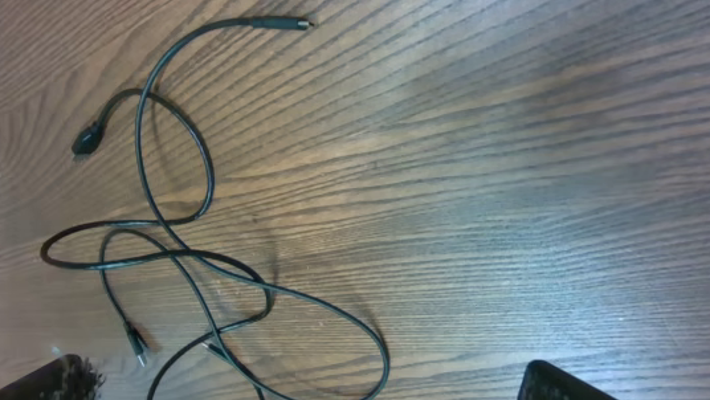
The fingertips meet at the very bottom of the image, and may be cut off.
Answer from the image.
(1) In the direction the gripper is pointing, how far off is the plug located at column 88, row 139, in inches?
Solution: 11.3 inches
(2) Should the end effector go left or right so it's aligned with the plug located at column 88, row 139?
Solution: left
